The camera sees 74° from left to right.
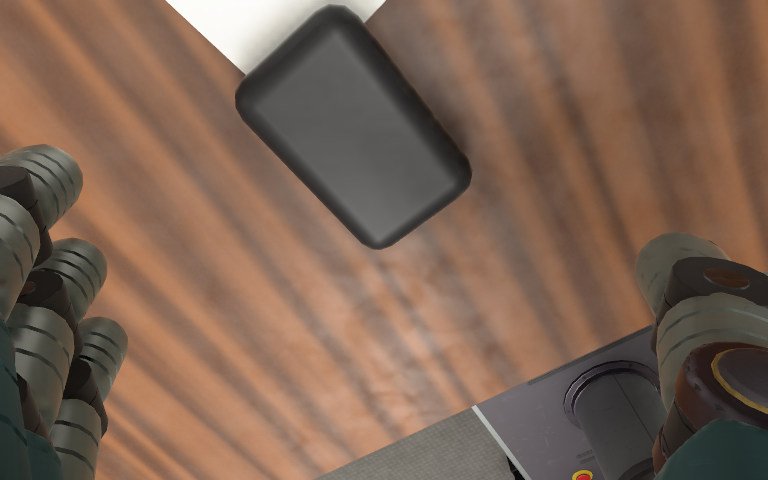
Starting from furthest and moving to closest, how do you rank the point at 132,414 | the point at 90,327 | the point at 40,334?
1. the point at 132,414
2. the point at 90,327
3. the point at 40,334

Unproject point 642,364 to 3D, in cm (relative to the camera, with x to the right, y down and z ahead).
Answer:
(52.8, 25.5, 104.9)

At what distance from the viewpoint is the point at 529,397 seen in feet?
3.57

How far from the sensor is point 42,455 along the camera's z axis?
0.368ft

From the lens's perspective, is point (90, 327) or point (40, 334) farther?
point (90, 327)

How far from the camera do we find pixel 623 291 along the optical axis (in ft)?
1.29

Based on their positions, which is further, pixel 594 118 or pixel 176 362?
pixel 176 362

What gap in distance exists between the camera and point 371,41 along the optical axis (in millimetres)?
280

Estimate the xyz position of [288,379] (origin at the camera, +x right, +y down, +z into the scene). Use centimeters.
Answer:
(-8.0, 11.6, 42.8)

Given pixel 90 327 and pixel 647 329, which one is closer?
pixel 90 327

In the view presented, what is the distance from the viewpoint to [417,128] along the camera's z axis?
297 mm

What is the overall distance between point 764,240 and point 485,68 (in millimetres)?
248

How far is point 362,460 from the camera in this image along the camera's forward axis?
5.159ft

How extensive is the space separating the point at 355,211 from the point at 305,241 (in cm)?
6.5

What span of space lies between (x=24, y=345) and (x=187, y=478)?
0.40 metres

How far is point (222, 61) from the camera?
31.0cm

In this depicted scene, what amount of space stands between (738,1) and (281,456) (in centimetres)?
48.4

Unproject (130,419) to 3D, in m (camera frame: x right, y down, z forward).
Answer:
(-0.220, 0.156, 0.445)

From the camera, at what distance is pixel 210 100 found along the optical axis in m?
0.32

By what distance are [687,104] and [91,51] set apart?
0.37 m

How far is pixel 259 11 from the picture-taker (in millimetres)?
295

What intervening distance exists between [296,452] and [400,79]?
34.7 centimetres

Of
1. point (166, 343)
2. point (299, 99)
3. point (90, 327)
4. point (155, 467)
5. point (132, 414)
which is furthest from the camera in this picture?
point (155, 467)
